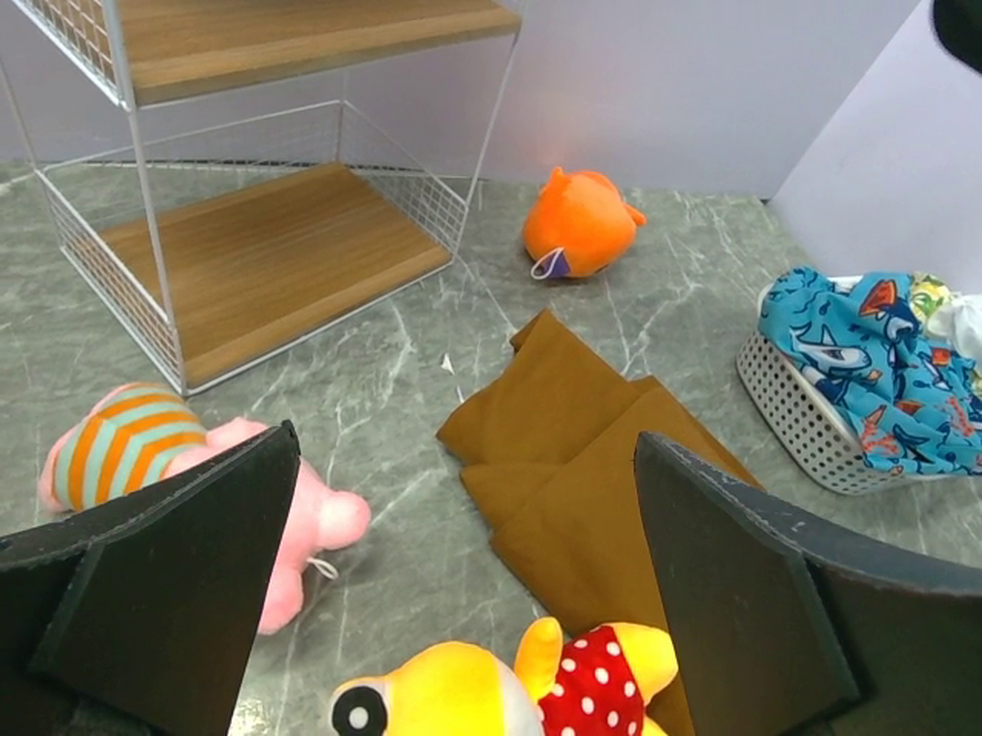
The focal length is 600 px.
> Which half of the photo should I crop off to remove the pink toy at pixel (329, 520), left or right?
left
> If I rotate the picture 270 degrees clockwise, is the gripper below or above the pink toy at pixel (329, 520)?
above
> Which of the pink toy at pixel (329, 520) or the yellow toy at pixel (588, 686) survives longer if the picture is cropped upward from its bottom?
the pink toy
